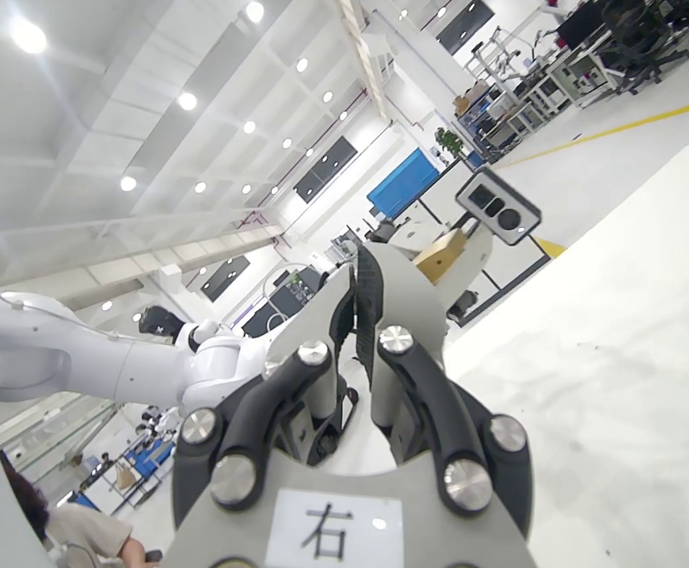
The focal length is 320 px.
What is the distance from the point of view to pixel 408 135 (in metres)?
5.901

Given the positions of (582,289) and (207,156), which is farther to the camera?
(207,156)

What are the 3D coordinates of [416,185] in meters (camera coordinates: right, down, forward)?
(0.485, -0.640, 2.006)

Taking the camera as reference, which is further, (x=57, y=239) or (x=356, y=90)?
(x=356, y=90)

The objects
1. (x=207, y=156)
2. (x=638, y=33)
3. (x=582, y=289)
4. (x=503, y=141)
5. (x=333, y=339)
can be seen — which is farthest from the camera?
(x=503, y=141)

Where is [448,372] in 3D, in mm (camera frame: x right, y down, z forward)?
(174, 142, 528)

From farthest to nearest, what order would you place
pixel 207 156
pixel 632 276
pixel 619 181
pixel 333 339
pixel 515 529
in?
pixel 207 156 → pixel 619 181 → pixel 632 276 → pixel 333 339 → pixel 515 529

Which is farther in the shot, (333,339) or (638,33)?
(638,33)

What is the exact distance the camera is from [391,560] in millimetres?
50

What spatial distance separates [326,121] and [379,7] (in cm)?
206.6

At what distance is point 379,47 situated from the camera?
186.83 inches

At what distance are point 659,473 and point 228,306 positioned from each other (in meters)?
6.668

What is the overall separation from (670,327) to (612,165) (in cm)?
295.7

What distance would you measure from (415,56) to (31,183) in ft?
17.866

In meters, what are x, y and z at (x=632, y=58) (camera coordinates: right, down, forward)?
(3.180, -2.467, 3.114)

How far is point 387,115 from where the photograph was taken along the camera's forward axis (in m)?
5.859

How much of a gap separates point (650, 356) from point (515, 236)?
0.164m

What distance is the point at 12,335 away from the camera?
0.396 meters

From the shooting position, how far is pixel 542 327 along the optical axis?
1.369 ft

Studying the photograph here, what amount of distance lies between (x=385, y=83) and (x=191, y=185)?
4.089 metres

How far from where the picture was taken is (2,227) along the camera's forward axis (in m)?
3.247

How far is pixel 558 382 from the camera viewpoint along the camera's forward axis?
0.332 metres

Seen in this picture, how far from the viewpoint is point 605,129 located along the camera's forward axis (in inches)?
119.73
